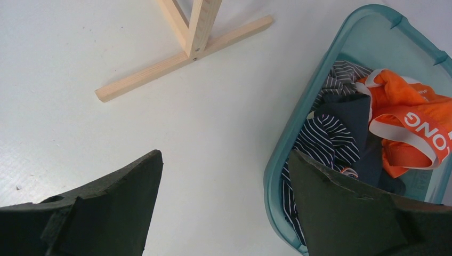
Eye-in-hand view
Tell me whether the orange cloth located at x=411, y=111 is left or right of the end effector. right
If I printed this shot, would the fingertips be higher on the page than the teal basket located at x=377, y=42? no
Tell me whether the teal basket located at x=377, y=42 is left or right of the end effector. right
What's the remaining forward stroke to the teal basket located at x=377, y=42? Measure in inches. 10 in
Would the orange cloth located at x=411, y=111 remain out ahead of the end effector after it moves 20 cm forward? no
